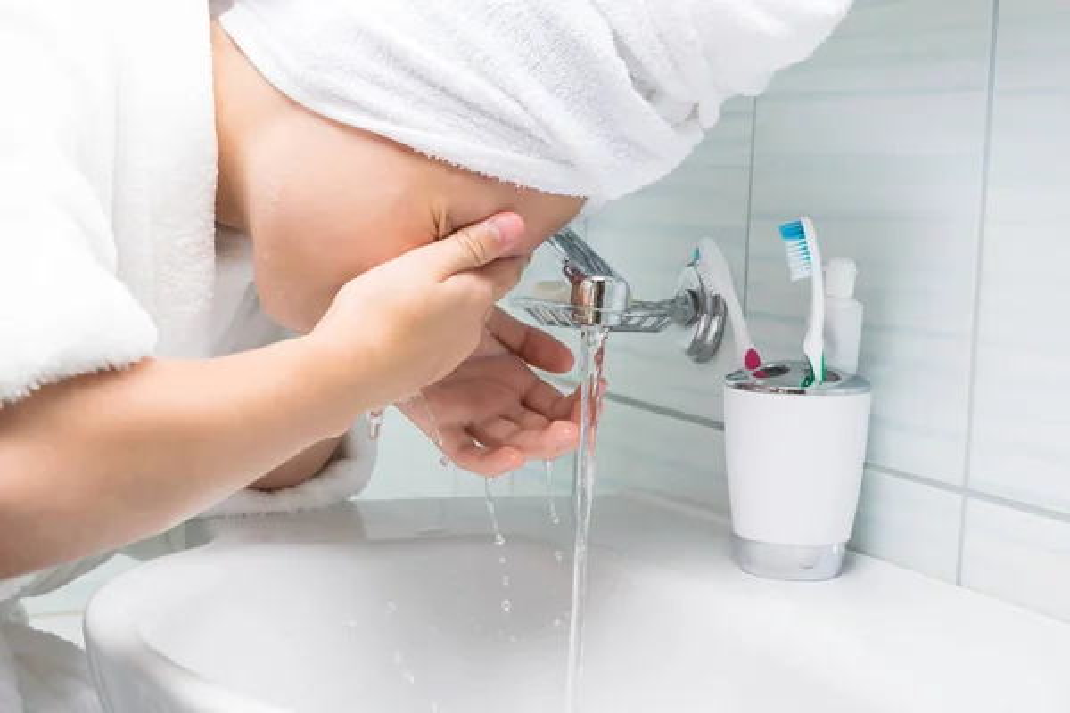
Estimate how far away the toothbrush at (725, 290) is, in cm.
89.8
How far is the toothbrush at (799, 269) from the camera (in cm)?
80.7
